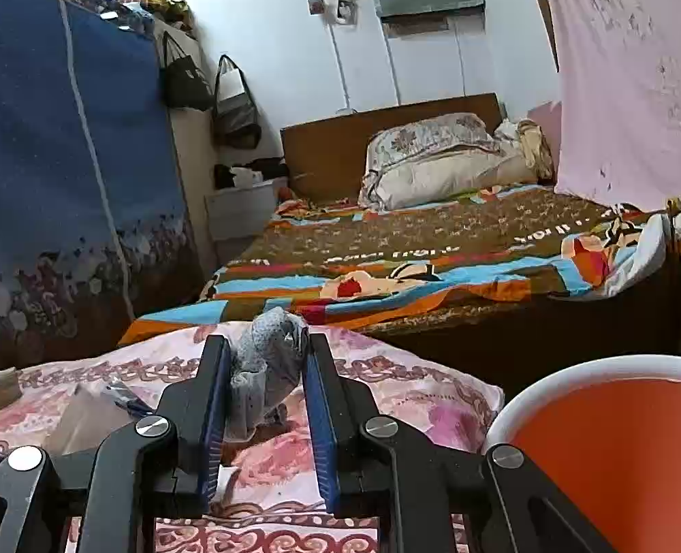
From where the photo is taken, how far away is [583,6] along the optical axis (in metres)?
1.163

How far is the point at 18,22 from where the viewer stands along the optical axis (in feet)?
2.662

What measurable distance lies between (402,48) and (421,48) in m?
0.122

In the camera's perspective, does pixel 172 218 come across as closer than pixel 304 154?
Yes

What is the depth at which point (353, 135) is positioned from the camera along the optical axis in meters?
2.477

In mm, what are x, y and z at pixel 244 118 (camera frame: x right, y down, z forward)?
(-589, -1007, 2486)

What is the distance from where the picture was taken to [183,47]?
2053 mm

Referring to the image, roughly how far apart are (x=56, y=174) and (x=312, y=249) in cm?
86.3

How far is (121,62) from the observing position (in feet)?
4.634

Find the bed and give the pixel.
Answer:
[400,260]

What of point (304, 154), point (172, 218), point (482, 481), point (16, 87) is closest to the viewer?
point (482, 481)

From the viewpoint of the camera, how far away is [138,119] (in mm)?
1530

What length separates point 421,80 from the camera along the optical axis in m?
2.445

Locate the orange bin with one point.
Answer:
(652, 493)

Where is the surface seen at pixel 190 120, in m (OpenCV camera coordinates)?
(-0.842, -0.896, 2.172)

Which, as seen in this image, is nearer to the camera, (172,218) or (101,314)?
(101,314)

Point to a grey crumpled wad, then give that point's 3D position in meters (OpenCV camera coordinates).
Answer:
(267,363), at (-0.019, 0.024, 0.112)

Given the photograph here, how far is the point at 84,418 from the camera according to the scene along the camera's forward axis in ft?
0.758

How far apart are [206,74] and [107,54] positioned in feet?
4.169

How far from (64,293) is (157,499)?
120.6 cm
